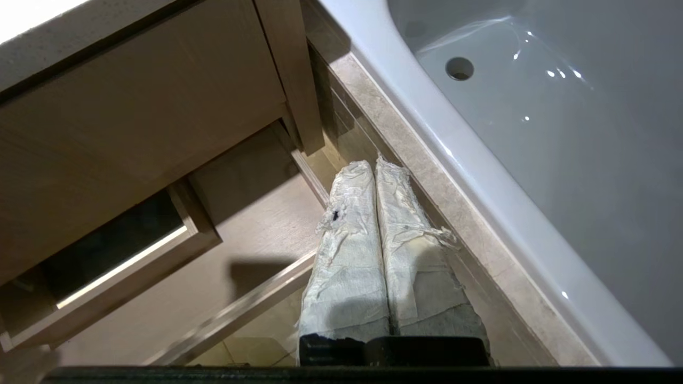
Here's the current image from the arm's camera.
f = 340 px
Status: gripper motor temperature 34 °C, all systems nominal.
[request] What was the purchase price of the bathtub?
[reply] The photo cannot show that.
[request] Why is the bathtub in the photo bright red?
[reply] The bathtub is not red; it is white.
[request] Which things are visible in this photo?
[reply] The photo shows a bathtub with a round drain hole, a tan cabinet with an open section, part of a pale countertop, a tiled surface, and two gripper fingers wrapped in a frayed, whitish material.
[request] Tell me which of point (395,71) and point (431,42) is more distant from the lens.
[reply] point (431,42)
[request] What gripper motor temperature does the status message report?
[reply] The status message reports a gripper motor temperature of 34 °C.
